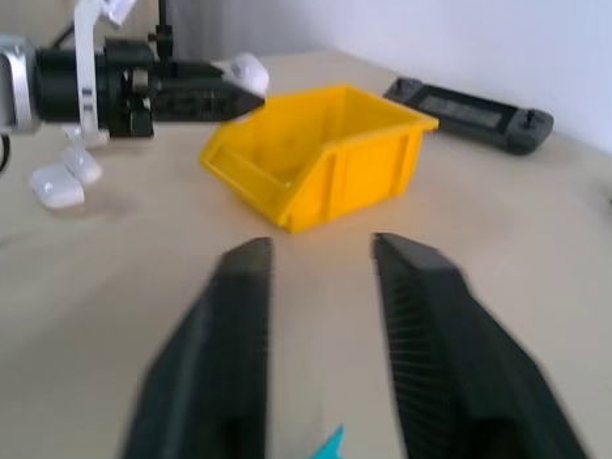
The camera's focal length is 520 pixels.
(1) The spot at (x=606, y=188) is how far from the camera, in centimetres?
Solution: The depth is 58.9 cm.
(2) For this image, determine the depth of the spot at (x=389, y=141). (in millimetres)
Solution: Around 461 mm.
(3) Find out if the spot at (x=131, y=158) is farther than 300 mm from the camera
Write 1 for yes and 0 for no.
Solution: 1
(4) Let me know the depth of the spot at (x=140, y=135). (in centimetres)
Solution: Close to 34.0 cm.
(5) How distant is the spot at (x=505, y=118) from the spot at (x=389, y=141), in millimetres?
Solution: roughly 315 mm
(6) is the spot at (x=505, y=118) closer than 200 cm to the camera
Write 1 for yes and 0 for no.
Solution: 1
